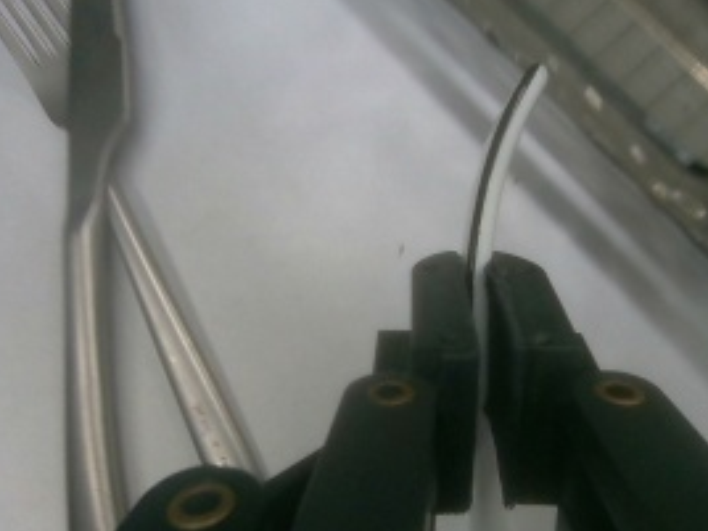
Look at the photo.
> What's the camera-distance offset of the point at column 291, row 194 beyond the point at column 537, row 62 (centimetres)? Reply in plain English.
The point at column 291, row 194 sits 3 centimetres further back.
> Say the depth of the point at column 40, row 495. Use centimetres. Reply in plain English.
Its depth is about 17 centimetres.
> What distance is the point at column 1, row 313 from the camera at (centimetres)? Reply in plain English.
Close to 19 centimetres.
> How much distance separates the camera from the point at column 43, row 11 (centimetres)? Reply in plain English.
The camera is 20 centimetres from the point at column 43, row 11.
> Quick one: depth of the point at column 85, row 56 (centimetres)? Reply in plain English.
Estimated at 18 centimetres.
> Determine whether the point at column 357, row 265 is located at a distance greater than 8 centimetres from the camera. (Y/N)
Y
